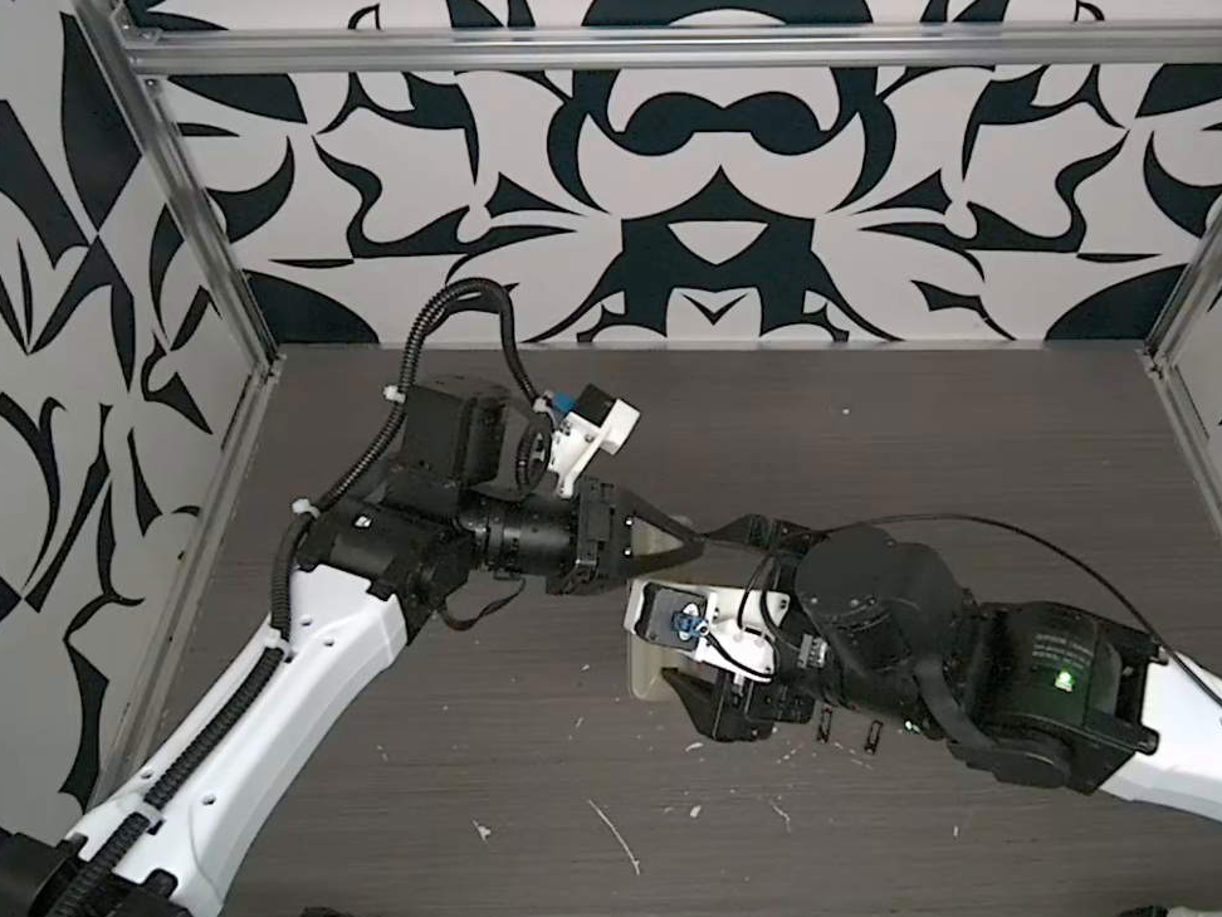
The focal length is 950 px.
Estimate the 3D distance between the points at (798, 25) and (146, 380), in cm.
78.3
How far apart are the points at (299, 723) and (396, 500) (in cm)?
16.0
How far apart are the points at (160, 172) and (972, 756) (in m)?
1.007
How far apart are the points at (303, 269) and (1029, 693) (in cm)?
102.6
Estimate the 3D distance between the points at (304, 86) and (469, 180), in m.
0.193
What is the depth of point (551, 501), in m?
0.652
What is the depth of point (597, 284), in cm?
120.2
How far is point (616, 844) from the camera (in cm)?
84.5
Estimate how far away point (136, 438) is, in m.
1.001
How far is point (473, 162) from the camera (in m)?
1.075
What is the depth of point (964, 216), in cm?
113.5
